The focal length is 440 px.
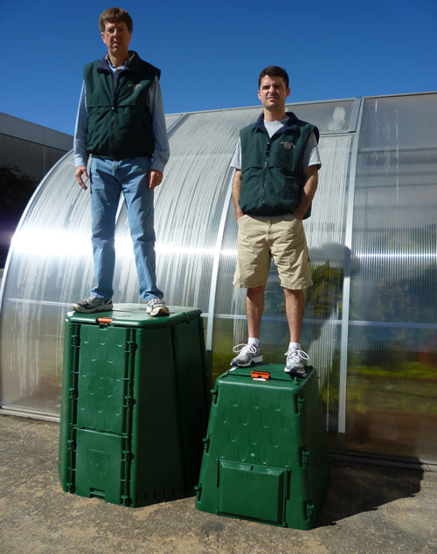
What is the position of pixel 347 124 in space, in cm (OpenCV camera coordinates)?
(152, -180, 524)

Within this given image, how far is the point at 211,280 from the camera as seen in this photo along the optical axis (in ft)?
14.4

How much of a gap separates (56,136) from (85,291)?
2416 centimetres

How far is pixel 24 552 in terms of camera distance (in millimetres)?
2662

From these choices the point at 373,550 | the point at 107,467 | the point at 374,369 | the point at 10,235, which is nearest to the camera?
the point at 373,550

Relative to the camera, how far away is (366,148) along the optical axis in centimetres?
464

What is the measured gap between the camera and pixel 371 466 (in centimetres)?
384

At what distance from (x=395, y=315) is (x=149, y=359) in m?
2.18

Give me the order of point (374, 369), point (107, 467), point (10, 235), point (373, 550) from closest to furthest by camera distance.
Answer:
point (373, 550) < point (107, 467) < point (374, 369) < point (10, 235)

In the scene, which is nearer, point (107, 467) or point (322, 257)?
point (107, 467)

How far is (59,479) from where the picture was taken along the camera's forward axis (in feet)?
11.6

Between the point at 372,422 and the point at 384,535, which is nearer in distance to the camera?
the point at 384,535

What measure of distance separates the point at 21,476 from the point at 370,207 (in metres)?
3.84

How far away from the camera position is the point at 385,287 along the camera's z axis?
3912mm

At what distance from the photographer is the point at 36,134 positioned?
971 inches

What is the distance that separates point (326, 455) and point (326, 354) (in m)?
0.88

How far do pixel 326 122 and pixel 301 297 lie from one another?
3.06m

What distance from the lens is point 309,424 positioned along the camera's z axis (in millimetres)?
3002

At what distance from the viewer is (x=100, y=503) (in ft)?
10.4

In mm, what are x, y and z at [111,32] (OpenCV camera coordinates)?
(-789, -1799, 3266)

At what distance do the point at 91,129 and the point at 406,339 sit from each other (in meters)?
3.12

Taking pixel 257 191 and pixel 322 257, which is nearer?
pixel 257 191

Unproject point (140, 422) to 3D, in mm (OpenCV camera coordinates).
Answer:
(-546, 1015, 3094)
